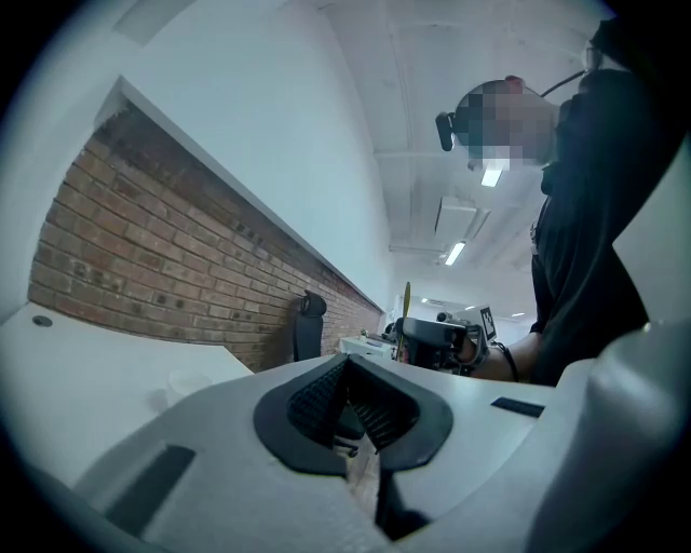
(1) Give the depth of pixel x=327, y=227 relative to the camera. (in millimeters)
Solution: 1145 millimeters
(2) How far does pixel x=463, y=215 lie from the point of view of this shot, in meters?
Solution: 2.065 meters
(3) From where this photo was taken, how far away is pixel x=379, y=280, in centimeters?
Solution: 308.8 centimeters
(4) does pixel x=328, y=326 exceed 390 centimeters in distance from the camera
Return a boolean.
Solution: false
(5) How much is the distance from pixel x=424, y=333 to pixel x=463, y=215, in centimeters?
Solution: 269.8 centimeters
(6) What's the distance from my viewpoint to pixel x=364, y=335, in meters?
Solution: 2.306 meters
